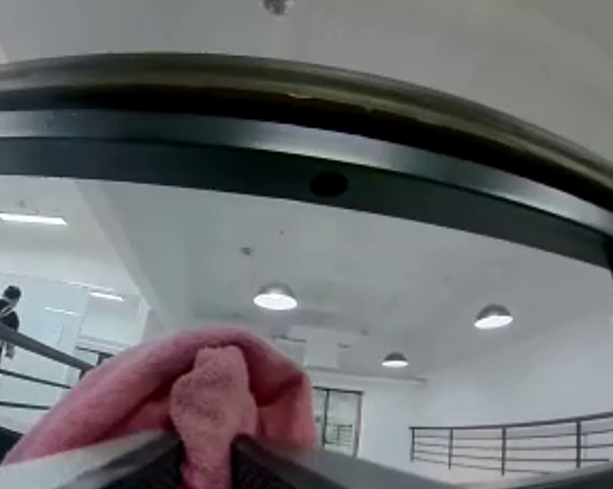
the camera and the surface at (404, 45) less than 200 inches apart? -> yes
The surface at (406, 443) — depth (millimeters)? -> 6556
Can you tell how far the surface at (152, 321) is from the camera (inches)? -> 170.8
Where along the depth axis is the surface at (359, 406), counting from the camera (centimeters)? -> 704.3
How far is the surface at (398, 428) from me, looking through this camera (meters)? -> 6.748
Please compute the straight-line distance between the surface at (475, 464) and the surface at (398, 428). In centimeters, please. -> 225.2
